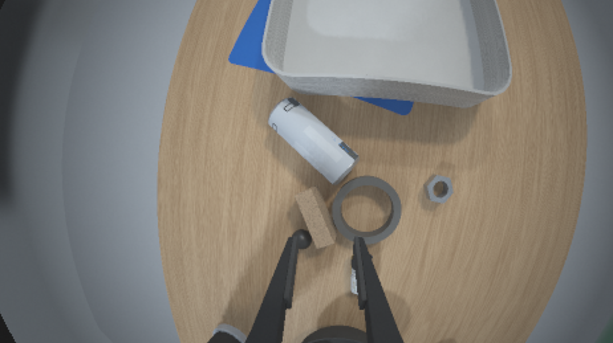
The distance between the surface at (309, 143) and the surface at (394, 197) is 5 in.
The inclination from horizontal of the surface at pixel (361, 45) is 0 degrees.
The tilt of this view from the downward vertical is 13 degrees.
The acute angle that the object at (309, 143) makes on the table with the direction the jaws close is 42 degrees.
